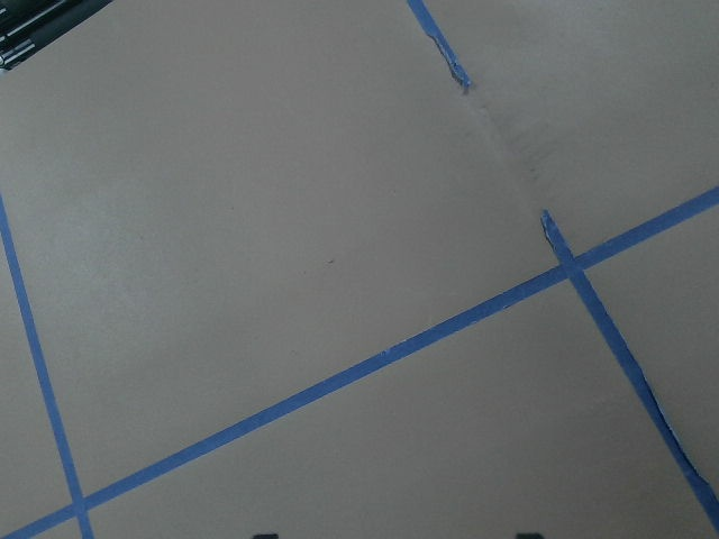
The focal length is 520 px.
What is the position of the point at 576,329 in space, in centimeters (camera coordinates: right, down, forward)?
(13.8, 3.6, 33.3)

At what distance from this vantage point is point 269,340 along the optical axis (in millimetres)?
384

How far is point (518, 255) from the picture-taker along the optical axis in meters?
0.35

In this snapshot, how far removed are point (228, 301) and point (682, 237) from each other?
1.026 feet

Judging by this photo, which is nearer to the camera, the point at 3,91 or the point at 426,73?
the point at 426,73

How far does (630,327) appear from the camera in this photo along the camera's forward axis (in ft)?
1.07

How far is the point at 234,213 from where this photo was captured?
0.41m

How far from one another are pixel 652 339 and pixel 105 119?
0.46m

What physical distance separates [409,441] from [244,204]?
21.4 cm

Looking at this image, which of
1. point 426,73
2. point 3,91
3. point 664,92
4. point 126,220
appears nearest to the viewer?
point 664,92

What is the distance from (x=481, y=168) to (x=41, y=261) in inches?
14.66

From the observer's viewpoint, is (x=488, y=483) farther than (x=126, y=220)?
No

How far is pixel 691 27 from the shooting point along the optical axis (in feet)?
1.13

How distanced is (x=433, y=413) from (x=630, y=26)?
0.29 m

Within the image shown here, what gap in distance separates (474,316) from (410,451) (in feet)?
0.33

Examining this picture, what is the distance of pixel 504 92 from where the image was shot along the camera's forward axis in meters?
0.37

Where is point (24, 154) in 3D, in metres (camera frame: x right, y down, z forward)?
(-0.304, -0.107, 0.471)

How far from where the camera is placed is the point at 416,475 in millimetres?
343

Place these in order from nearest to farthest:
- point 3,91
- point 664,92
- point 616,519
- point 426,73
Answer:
point 616,519 → point 664,92 → point 426,73 → point 3,91

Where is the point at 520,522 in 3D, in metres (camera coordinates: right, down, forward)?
(0.100, 0.155, 0.324)

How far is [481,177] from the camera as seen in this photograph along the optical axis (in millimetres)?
364

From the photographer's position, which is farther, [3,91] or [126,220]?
[3,91]

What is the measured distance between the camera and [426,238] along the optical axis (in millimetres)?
367
